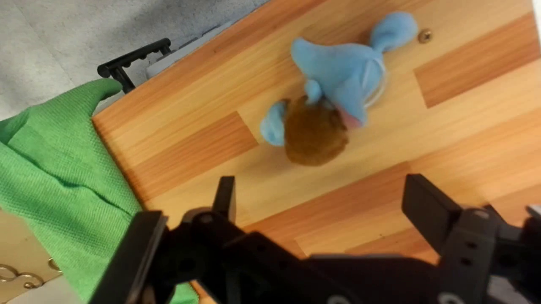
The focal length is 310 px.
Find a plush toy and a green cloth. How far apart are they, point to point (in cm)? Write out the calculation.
Plush toy: at (342, 69), depth: about 16.4 cm
Green cloth: at (64, 188), depth: about 23.6 cm
Offset across the image: about 20.8 cm
Depth offset = 23.6 - 16.4 = 7.2 cm
Total distance = sqrt(offset across the image^2 + depth offset^2) = sqrt(20.8^2 + 7.2^2) = 22.0 cm
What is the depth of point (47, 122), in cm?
22.6
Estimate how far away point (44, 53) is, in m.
0.801
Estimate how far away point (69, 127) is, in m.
0.221
